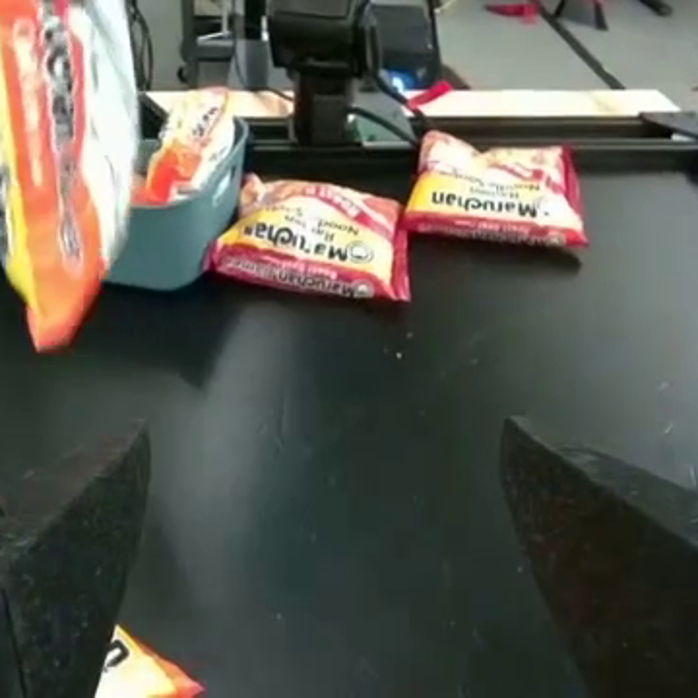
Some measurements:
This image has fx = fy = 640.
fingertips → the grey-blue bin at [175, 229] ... 312 millimeters
